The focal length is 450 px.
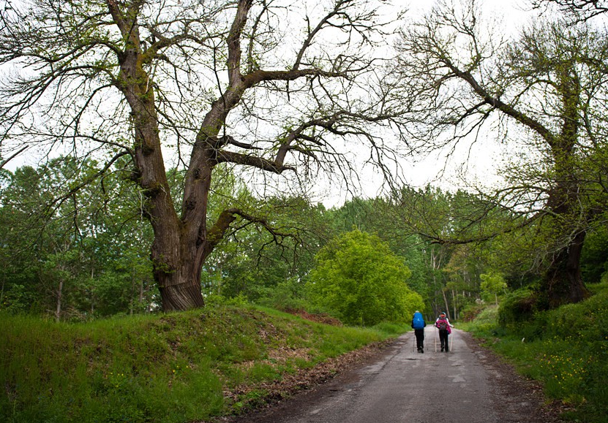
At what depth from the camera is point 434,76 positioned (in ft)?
48.0

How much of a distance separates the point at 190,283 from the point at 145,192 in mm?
2617

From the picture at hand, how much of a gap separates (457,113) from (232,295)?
28901 mm

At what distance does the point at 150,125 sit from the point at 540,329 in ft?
43.5

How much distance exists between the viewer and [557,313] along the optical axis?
13.7 meters

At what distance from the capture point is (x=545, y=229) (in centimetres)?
1210

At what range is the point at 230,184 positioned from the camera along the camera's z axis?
40.0ft

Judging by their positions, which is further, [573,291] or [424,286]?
[424,286]

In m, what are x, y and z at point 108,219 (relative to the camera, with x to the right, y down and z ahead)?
(-4.53, 0.18, 10.39)

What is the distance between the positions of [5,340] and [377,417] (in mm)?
5278

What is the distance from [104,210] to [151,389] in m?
4.54

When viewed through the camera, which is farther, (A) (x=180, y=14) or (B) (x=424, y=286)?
(B) (x=424, y=286)

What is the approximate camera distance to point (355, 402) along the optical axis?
7681mm

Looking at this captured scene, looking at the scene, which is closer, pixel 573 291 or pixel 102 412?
pixel 102 412

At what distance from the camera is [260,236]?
16970 millimetres

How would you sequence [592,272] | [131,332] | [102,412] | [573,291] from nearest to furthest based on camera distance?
[102,412] < [131,332] < [573,291] < [592,272]

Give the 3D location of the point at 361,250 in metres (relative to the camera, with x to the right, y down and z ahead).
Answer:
(3.32, 2.25, 25.67)

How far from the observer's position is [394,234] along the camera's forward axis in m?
13.6

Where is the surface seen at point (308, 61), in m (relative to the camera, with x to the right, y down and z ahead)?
(0.13, -4.34, 12.66)

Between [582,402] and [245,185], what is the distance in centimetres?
852

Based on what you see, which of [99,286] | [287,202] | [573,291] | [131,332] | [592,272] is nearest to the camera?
[131,332]

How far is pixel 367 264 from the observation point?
88.5 ft

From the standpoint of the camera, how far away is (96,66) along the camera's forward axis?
338 inches
